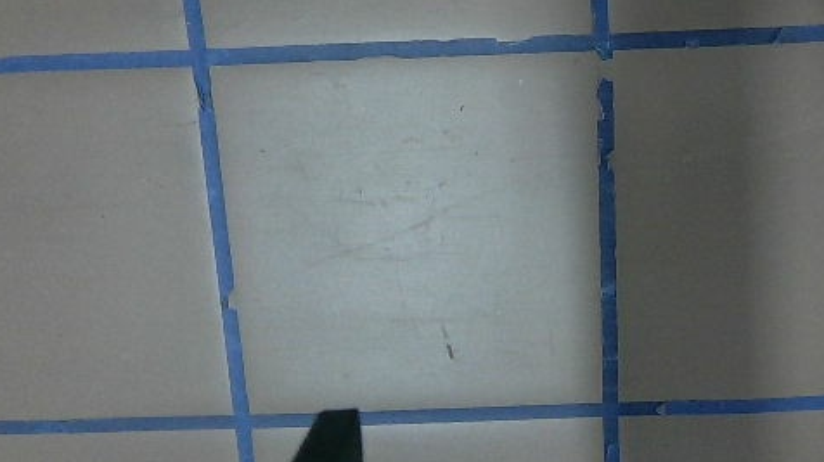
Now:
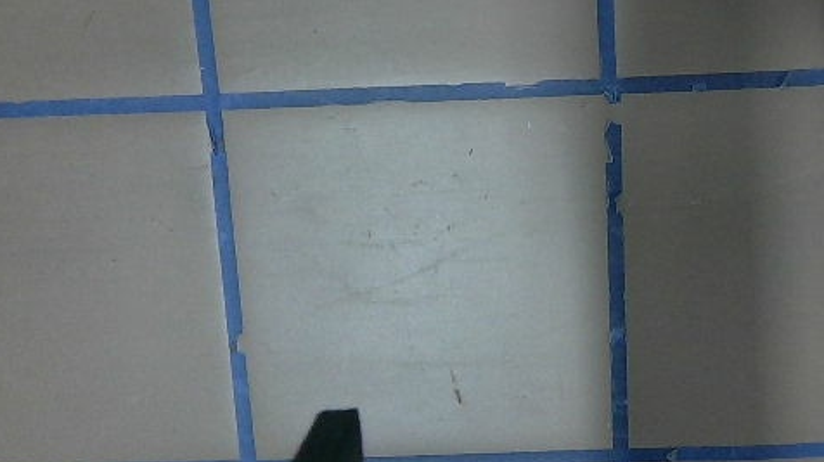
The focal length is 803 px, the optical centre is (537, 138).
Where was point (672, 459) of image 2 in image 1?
[661, 413]
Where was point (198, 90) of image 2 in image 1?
[184, 45]
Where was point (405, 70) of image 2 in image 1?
[395, 25]
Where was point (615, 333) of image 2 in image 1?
[606, 289]
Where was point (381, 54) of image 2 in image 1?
[370, 9]
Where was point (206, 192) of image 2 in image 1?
[195, 149]
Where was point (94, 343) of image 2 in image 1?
[85, 300]
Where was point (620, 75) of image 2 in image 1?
[613, 31]
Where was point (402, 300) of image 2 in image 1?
[393, 256]
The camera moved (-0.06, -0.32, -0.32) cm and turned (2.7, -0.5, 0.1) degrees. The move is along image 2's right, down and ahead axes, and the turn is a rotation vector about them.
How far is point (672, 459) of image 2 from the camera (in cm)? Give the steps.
Same point in image 1: (661, 413)
Lens distortion: small
With the camera's turn undone = (661, 413) rotated by (-2.7, 0.5, -0.1) degrees = (671, 456)
Disparity in y = 456 - 459 = -3 px, too small to triangulate
Depth by eye: about 51.2 cm
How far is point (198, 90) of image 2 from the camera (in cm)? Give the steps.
Same point in image 1: (184, 45)
Lens distortion: small
With the camera's turn undone = (184, 45) rotated by (-2.7, 0.5, -0.1) degrees = (194, 84)
Disparity in y = 84 - 90 = -6 px, too small to triangulate
Depth by eye: about 47.8 cm
